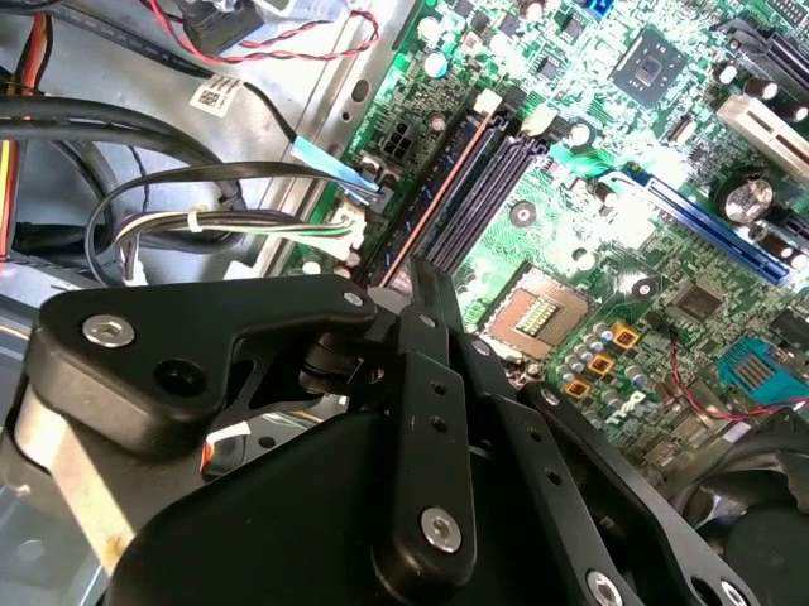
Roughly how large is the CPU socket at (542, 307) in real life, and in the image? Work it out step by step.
Physical size: about 4.0 cm
Endpoints: (518, 349), (558, 282)
Apparent size = sqrt((558 - 518)^2 + (349 - 282)^2) = 78 px
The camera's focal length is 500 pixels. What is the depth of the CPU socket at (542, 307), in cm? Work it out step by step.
Depth = focal length * physical size / apparent size = 500 * 4.0 / 78 = 25.6 cm
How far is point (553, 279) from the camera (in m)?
0.236
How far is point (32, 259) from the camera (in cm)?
17.4
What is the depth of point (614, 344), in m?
0.255
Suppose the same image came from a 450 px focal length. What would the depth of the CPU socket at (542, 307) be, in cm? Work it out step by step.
Depth = focal length * physical size / apparent size = 450 * 4.0 / 78 = 23.1 cm
